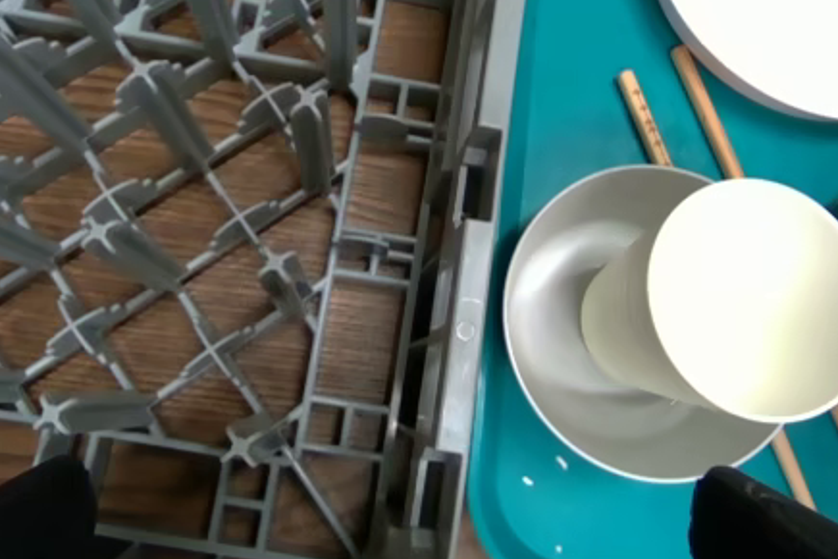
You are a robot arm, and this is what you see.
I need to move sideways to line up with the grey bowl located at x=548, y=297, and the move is three inches to the right.
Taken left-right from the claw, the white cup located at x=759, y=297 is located five inches to the right.
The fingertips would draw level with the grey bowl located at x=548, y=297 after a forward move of seven inches.
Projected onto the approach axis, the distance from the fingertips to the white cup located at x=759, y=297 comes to four inches.
